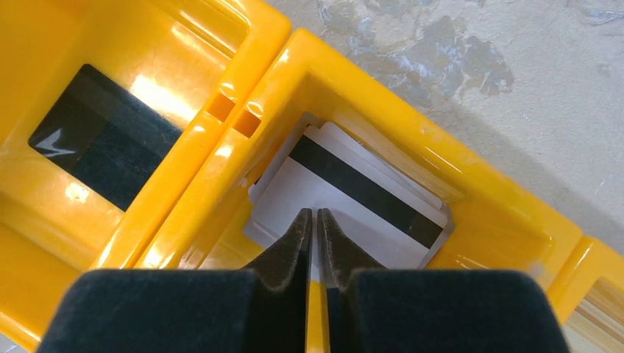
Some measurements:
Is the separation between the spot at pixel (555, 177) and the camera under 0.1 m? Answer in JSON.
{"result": false}
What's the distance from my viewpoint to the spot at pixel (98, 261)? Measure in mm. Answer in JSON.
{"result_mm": 100}
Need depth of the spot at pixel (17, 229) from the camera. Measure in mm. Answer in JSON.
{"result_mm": 168}
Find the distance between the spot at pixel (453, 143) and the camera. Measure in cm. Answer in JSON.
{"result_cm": 10.3}
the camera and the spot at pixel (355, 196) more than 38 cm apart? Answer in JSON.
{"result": false}
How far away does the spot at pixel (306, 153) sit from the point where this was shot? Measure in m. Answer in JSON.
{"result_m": 0.156}
